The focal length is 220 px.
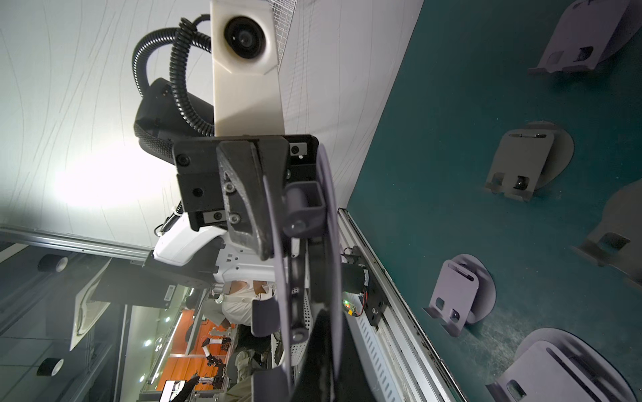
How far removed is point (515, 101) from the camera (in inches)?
12.65

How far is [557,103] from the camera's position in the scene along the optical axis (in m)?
0.274

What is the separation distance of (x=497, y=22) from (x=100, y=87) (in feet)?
2.788

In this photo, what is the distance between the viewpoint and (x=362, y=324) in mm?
520

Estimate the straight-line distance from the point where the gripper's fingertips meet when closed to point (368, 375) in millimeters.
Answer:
474

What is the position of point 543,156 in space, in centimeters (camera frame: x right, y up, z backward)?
(24.7, 4.2, -25.9)

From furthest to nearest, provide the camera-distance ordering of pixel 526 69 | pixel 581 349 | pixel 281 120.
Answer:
pixel 526 69 → pixel 581 349 → pixel 281 120

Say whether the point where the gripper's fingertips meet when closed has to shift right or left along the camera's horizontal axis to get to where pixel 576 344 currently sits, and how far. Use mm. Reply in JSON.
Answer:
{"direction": "right", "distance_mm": 228}

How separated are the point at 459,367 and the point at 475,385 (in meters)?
0.024

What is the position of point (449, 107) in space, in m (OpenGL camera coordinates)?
(0.233, 0.159, -0.437)

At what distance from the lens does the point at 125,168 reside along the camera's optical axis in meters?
0.615

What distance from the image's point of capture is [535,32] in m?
0.318

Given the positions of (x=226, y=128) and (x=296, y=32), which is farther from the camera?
(x=296, y=32)

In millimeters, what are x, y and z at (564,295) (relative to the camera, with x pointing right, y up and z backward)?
(238, -94, -227)

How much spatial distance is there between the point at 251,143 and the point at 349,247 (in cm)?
52.0

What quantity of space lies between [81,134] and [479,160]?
2.923 feet

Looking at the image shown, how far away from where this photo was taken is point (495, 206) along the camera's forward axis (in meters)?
0.312

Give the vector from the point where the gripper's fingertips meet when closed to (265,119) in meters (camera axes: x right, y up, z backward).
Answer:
(-0.048, 0.100, -0.060)

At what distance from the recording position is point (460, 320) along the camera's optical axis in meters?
0.300

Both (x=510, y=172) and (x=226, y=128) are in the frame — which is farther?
(x=510, y=172)

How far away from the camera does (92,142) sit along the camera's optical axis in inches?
22.78

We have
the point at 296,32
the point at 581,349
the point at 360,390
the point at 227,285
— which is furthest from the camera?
the point at 296,32

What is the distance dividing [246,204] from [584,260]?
0.316 meters

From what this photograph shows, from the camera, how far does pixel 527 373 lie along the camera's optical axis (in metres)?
0.224

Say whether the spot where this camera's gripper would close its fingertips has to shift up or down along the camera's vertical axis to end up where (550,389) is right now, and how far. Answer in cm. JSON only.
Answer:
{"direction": "down", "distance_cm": 11.6}

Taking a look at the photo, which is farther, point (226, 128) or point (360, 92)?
point (360, 92)

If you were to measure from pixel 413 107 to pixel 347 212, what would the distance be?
0.372m
